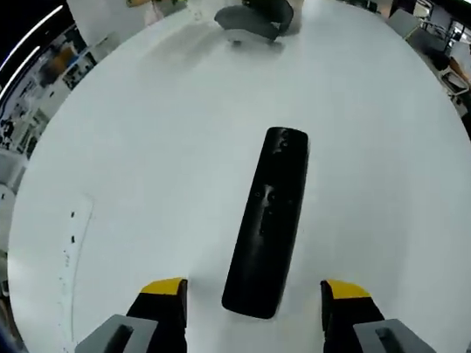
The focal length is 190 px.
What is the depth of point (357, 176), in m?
0.149
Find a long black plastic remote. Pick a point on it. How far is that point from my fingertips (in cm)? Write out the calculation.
Where the fingertips would meet: pixel (253, 260), depth: about 12.4 cm
Long black plastic remote: pixel (258, 273), depth: about 11.3 cm
Forward = object depth - fingertip depth = 11.3 - 12.4 = -1.1 cm
Right of the fingertips: about 0.3 cm
Down from the fingertips: about 0.5 cm
Distance = sqrt(forward^2 + right^2 + down^2) = sqrt((-1.1)^2 + 0.3^2 + 0.5^2) = 1.2 cm
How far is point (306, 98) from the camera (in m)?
0.189
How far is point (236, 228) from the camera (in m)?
0.139
